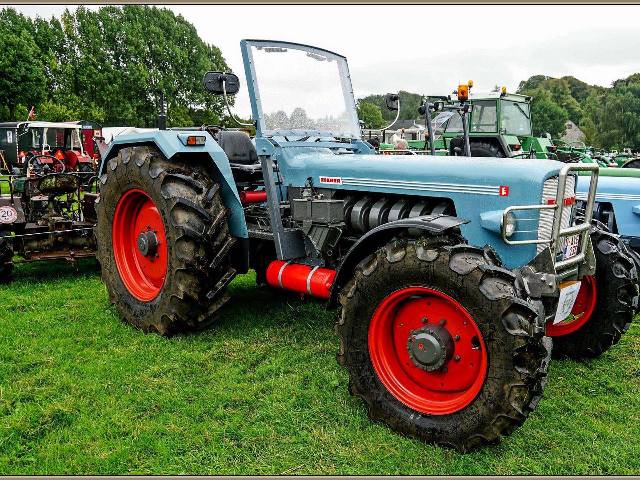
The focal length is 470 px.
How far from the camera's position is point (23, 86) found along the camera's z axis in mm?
26558

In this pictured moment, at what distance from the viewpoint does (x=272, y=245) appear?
428cm

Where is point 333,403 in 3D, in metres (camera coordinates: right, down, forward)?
(0.09, 1.02, 2.96)

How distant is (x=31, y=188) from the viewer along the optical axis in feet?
19.4

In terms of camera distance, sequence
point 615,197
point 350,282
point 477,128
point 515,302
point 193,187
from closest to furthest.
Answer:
point 515,302 → point 350,282 → point 193,187 → point 615,197 → point 477,128

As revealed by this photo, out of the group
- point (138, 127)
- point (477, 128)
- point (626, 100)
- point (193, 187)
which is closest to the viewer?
point (193, 187)

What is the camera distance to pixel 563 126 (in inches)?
2049

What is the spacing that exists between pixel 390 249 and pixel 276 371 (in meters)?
1.36

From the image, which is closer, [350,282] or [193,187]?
[350,282]

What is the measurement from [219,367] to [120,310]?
55.3 inches

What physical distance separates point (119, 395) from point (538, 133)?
6011 cm

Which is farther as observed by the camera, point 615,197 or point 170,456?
point 615,197

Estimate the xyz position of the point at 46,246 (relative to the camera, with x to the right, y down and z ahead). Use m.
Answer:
(-3.13, 0.07, 5.50)

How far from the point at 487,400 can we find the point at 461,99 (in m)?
7.55

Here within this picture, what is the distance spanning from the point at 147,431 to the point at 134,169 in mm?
2261

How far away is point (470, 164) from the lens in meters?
2.84

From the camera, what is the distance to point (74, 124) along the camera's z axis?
18.6 meters

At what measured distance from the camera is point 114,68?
3492 cm

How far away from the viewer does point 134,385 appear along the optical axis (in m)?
3.18

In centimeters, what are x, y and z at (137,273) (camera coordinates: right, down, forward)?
(-171, 31, 450)

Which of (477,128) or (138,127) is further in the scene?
(138,127)

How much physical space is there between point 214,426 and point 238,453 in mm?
287

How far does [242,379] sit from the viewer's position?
10.9 feet
